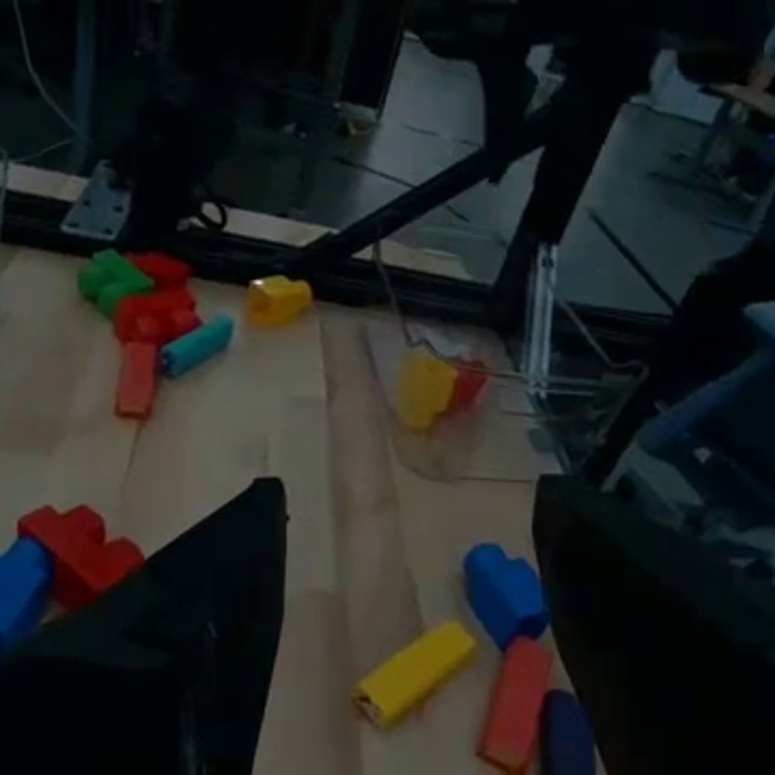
Question: Distance from the jaw tips to the red block at pixel x=511, y=741 along the approach axis?
Answer: That'd be 0.174 m.

Question: how much sideways and how much vertical for the gripper to target the red block at pixel x=511, y=741
Answer: That's 0.068 m to the right and 0.230 m down.

